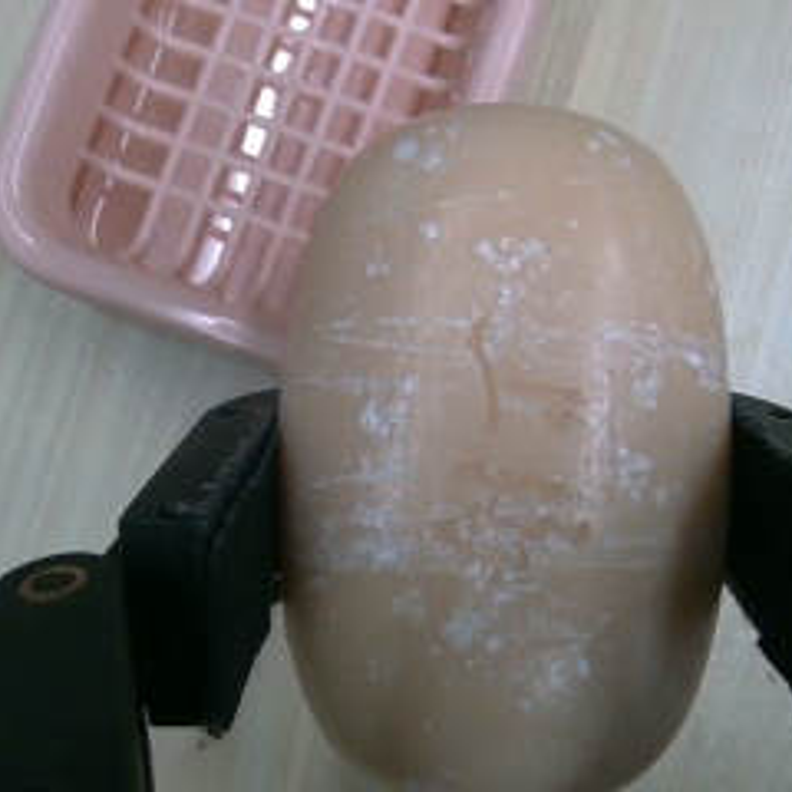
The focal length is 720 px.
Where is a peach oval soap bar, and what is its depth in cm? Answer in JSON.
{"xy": [506, 381], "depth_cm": 7.3}
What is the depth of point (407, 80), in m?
0.155
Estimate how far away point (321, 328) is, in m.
0.080
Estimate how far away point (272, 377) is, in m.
0.159
